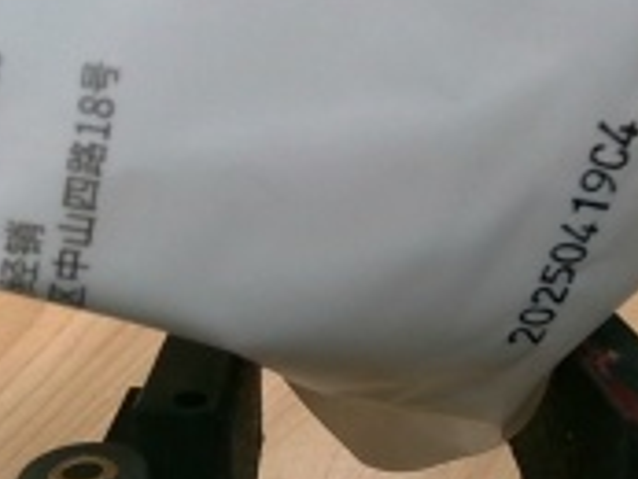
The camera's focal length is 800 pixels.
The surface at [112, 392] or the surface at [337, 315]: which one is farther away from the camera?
The surface at [112, 392].

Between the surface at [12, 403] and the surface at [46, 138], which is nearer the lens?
The surface at [46, 138].

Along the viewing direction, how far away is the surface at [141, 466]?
About 6.8 cm.

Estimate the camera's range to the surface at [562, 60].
About 6.2 cm.

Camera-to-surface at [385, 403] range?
About 7.7 cm.

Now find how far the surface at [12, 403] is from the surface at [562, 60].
About 20.4 cm.

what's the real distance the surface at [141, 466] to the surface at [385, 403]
About 2.4 cm.

